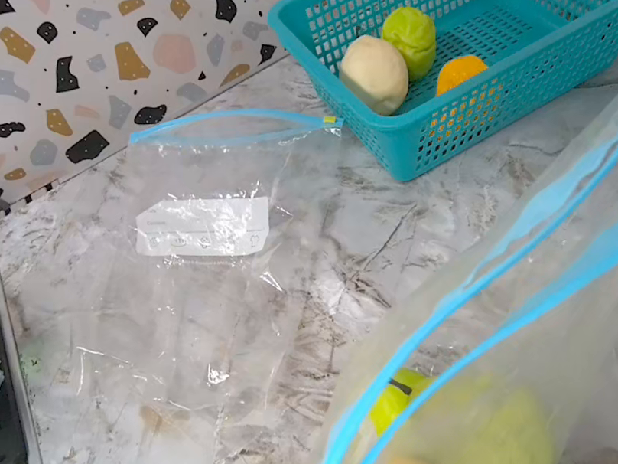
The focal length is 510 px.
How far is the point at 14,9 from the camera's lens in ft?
2.065

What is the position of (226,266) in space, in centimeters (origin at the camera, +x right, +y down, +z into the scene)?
(-8.4, 3.5, 52.3)

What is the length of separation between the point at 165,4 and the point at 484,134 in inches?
17.48

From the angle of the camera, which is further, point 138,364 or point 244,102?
point 244,102

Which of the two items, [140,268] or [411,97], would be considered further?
[411,97]

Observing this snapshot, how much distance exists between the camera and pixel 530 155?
53.3cm

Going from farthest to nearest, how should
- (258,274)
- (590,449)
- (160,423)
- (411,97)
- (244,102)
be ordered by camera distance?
(244,102), (411,97), (258,274), (160,423), (590,449)

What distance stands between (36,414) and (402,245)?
14.68 inches

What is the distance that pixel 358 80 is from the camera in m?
0.569

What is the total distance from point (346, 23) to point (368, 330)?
37.1 cm

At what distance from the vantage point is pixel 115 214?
0.611 m

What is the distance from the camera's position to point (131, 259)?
1.837 feet

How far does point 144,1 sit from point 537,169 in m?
0.518

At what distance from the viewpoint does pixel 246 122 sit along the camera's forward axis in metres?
0.654

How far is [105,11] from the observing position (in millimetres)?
679

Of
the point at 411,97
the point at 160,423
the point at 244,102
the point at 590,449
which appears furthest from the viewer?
the point at 244,102

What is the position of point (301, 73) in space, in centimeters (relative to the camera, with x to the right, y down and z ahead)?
(-0.9, -19.0, 70.7)

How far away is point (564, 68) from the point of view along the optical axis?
530 mm

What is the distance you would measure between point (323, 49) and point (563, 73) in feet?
0.882

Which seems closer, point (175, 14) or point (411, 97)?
point (411, 97)

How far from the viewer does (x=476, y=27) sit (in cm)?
68.2

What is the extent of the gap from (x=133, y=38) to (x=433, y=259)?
49.1 centimetres

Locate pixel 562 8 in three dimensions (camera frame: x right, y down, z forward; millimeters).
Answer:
(300, -241, 637)
